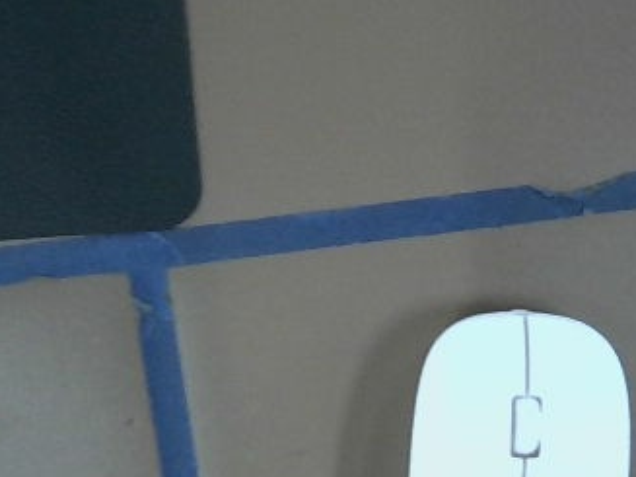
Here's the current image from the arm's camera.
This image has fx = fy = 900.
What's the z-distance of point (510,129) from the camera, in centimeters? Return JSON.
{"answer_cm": 22.9}
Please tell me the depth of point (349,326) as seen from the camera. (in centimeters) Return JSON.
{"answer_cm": 23.7}
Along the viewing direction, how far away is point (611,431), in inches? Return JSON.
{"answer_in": 8.7}
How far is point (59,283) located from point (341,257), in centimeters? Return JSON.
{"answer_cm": 7.3}
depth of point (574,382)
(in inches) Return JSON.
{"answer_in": 8.7}
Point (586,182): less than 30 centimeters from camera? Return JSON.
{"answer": true}
